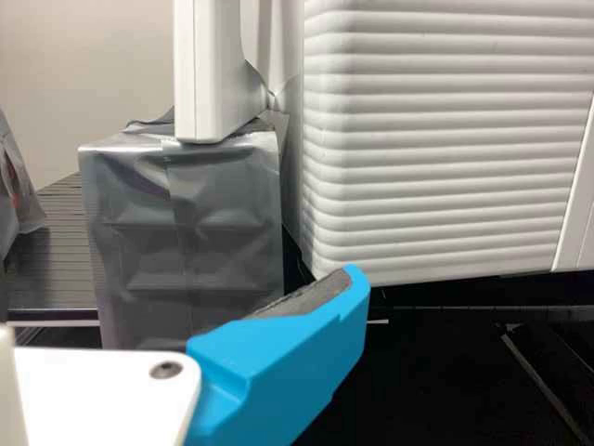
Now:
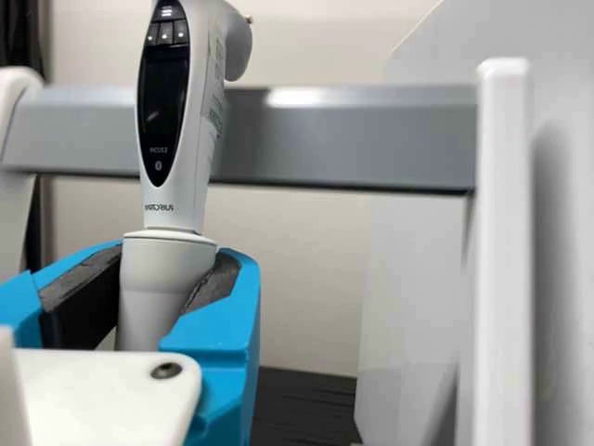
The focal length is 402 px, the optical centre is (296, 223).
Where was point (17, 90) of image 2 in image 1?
out of view
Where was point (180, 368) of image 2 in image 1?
on the gripper
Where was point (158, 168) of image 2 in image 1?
moved
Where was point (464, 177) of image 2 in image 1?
out of view
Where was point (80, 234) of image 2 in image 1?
out of view
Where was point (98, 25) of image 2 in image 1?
out of view
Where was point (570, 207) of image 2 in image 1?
out of view
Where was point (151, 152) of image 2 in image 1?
out of view
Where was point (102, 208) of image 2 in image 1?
out of view
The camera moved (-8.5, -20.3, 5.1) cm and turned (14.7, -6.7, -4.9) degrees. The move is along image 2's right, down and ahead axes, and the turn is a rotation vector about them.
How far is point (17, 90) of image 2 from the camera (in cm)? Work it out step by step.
Same point in image 1: out of view, so can't triangulate
Depth by eye ≈ 24.4 cm
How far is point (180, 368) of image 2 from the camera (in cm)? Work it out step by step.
Same point in image 1: it moves with the camera, so can't triangulate
Depth by eye ≈ 6.6 cm
